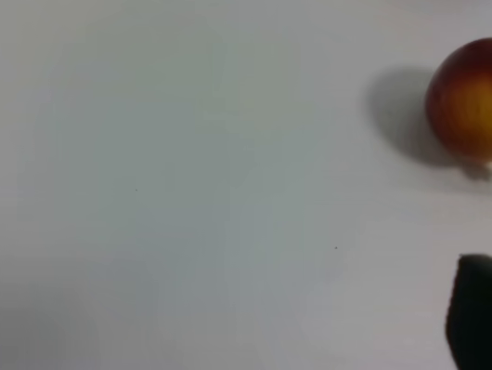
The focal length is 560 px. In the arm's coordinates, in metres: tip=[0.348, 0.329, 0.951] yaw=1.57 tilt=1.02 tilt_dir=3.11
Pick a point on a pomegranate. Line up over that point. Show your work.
Pomegranate: pixel (464, 105)
Where the gripper would land: below the picture
Gap right in the picture ~ 0.169 m
Gap up in the picture ~ 0.178 m
Picture right, in the arm's axes = (cos(yaw), sin(yaw)) = (cos(1.57), sin(1.57)) = (0.001, 1.000)
Picture up, in the arm's axes = (-sin(yaw), cos(yaw)) = (-1.000, 0.001)
Move = gap right * picture right + gap up * picture up = 0.169 * (0.001, 1.000) + 0.178 * (-1.000, 0.001) = (-0.178, 0.169) m
New position = tip + move = (0.348, 0.329) + (-0.178, 0.169) = (0.170, 0.498) m
Length of the move = sqrt((-0.178)**2 + 0.169**2) = 0.245 m
Lined up before the move (within 0.02 m)? 0.245 >= 0.02, so no
